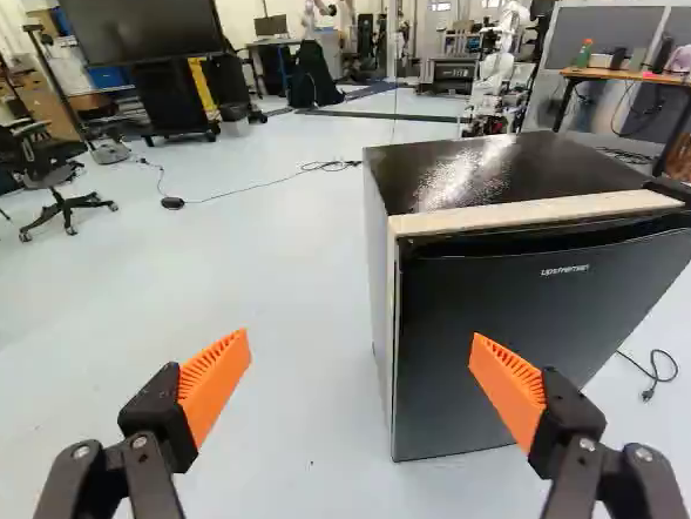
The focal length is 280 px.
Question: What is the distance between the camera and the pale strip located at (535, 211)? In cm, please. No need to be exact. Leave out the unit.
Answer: 38

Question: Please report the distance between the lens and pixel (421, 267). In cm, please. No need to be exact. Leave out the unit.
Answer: 36

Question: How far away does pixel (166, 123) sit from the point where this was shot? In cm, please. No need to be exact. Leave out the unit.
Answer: 391

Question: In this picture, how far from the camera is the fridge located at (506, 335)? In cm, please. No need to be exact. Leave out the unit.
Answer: 46

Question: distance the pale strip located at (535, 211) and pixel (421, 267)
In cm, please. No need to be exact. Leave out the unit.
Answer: 19

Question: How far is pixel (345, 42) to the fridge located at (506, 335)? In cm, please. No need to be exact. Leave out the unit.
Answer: 911

